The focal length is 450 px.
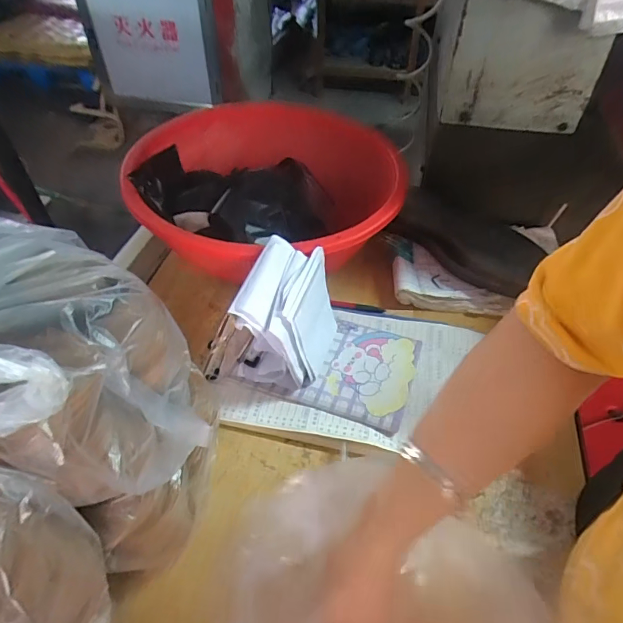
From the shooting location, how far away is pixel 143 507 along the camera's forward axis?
346mm

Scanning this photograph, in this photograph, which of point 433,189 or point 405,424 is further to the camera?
point 433,189

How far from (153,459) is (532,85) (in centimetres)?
67.2

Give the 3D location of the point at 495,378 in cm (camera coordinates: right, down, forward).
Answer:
(12.1, 4.4, 29.3)

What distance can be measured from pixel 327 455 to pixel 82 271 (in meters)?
0.315

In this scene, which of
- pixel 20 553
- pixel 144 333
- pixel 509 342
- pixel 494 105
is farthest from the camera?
pixel 494 105

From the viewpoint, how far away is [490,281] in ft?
2.111

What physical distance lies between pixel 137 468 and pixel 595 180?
0.758 m

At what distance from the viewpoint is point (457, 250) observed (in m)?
0.642

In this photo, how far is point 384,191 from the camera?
88.0 centimetres

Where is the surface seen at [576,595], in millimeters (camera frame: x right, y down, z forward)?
(182, 195, 306)

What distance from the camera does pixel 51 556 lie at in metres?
0.260

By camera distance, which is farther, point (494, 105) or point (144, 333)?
point (494, 105)

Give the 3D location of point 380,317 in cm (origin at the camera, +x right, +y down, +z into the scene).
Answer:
(9.8, 0.9, 63.6)

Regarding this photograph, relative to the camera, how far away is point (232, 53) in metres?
2.157

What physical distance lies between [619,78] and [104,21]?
2.268m

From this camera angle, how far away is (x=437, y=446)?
0.303 m

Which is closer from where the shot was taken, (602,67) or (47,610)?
(47,610)

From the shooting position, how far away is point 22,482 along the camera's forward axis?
24.8cm

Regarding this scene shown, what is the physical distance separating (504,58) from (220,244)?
0.465 m

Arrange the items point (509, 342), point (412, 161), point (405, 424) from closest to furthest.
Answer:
point (509, 342) < point (405, 424) < point (412, 161)

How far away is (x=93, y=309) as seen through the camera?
30.3cm

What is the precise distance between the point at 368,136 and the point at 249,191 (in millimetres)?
277
